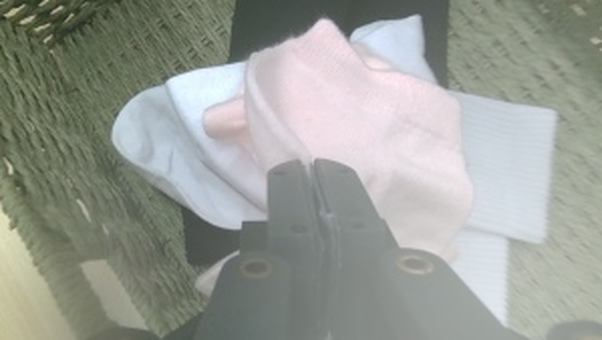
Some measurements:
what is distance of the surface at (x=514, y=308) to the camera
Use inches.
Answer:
9.2
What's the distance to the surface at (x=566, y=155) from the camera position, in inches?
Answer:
9.5
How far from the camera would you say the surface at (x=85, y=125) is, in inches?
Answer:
9.6
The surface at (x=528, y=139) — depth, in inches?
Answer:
9.1
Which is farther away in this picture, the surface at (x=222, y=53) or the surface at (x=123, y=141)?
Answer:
surface at (x=222, y=53)
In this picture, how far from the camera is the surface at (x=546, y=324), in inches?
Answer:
9.1
